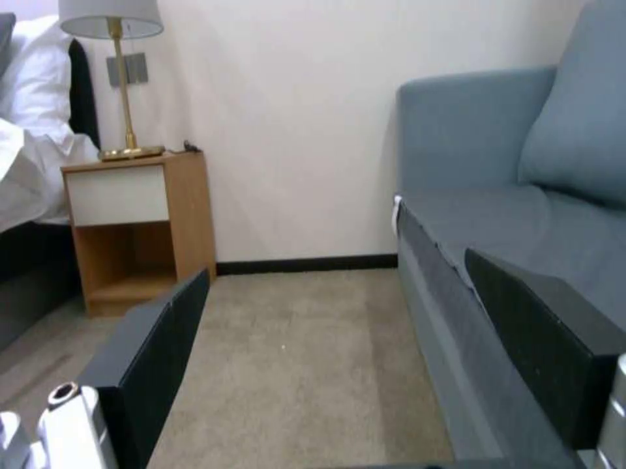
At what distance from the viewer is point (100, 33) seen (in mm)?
1157

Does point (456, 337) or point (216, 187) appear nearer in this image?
point (456, 337)

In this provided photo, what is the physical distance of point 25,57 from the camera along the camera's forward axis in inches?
46.93

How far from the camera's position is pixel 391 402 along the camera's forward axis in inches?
29.15

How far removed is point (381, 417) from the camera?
2.314 feet

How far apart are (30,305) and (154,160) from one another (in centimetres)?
64.6

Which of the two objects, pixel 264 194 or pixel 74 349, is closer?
pixel 74 349

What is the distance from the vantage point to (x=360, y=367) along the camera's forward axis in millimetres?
854

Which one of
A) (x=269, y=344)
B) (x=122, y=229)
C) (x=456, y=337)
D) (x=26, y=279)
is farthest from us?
(x=122, y=229)

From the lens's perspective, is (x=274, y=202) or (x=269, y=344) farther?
(x=274, y=202)

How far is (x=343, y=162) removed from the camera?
134.4cm

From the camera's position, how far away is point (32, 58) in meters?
1.21

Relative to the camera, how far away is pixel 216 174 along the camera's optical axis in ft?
4.62

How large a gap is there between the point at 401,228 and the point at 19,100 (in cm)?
139.9

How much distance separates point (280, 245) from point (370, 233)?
39.5cm

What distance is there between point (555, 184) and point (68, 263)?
1.82 m

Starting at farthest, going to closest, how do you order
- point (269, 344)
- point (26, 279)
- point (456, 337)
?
point (26, 279)
point (269, 344)
point (456, 337)

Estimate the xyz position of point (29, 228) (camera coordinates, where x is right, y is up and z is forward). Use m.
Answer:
(-0.940, 0.007, 1.054)

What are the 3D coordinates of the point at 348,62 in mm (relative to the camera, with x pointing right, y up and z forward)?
(141, 505, 1274)

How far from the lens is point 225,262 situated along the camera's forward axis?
4.833ft

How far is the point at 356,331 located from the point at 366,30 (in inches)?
33.87

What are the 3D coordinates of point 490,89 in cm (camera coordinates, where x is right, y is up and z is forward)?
(59.5, 36.0, 107.2)

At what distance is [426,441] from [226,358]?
563 mm
